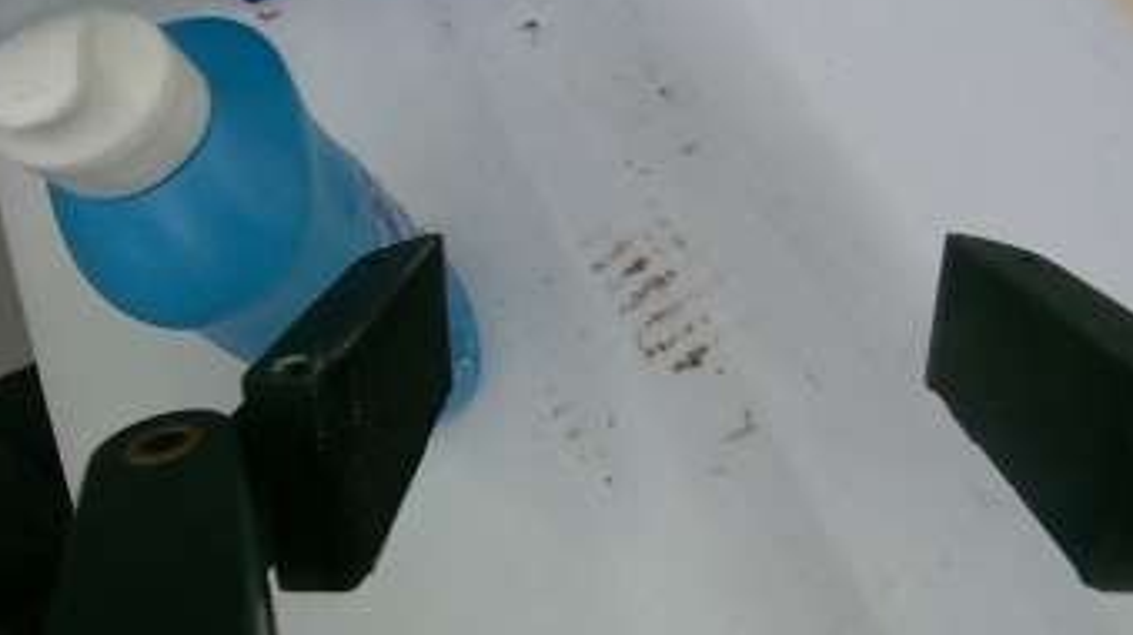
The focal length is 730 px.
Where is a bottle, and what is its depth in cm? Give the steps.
Location: (218, 208)
Opposite edges: (69, 243), (288, 78)
Size in pixels = √((288 − 69)² + (243 − 78)²) = 274 px
Real size ≈ 5.2 cm
Depth = focal length × real size ÷ size in pixels = 730 × 5.2 ÷ 274 = 13.9 cm
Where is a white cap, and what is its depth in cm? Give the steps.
Location: (95, 98)
Opposite edges: (65, 18), (124, 195)
Size in pixels = √((124 − 65)² + (195 − 18)²) = 187 px
Real size ≈ 3.0 cm
Depth = focal length × real size ÷ size in pixels = 730 × 3.0 ÷ 187 = 11.7 cm
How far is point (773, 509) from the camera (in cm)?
26.9
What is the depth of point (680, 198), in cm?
31.8
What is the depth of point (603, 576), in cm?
26.3
